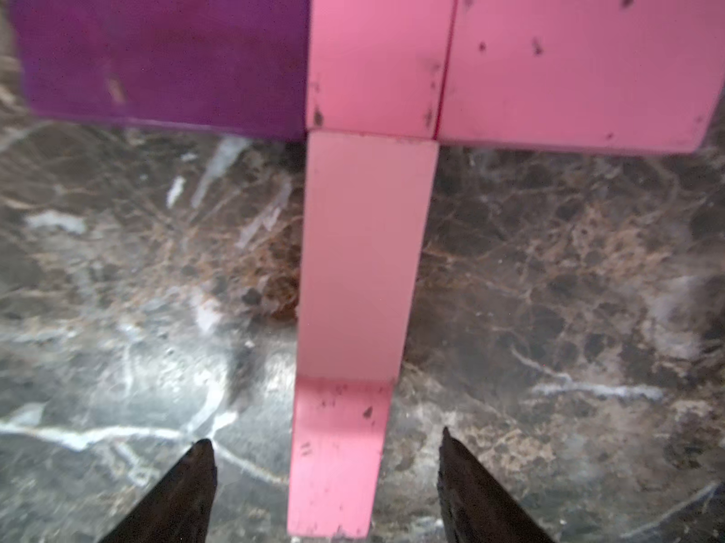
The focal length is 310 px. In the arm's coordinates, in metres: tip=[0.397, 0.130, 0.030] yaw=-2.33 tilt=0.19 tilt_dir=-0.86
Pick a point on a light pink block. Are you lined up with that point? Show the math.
Light pink block: pixel (378, 42)
Going straight down, the gripper lands at: (326, 452)
Error right in the picture ~ 0.010 m
Error up in the picture ~ 0.101 m
Picture right, in the arm's axes = (cos(yaw), sin(yaw)) = (cos(-2.33), sin(-2.33)) = (-0.688, -0.725)
Picture up, in the arm's axes = (-sin(yaw), cos(yaw)) = (0.725, -0.688)
Move = error right * picture right + error up * picture up = 0.010 * (-0.688, -0.725) + 0.101 * (0.725, -0.688) = (0.066, -0.077) m
Target = tip + move = (0.397, 0.130) + (0.066, -0.077) = (0.463, 0.053) m
Length of the move = sqrt(0.066**2 + (-0.077)**2) = 0.101 m
Lined up (within 0.02 m)? 0.101 >= 0.02, so no
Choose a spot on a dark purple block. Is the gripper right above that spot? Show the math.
Dark purple block: pixel (181, 63)
Going straight down, the gripper lands at: (326, 452)
Error right in the picture ~ -0.031 m
Error up in the picture ~ 0.098 m
Picture right, in the arm's axes = (cos(yaw), sin(yaw)) = (cos(-2.33), sin(-2.33)) = (-0.688, -0.725)
Picture up, in the arm's axes = (-sin(yaw), cos(yaw)) = (0.725, -0.688)
Move = error right * picture right + error up * picture up = -0.031 * (-0.688, -0.725) + 0.098 * (0.725, -0.688) = (0.092, -0.045) m
Target = tip + move = (0.397, 0.130) + (0.092, -0.045) = (0.489, 0.085) m
Length of the move = sqrt(0.092**2 + (-0.045)**2) = 0.102 m
Lined up (within 0.02 m)? 0.102 >= 0.02, so no
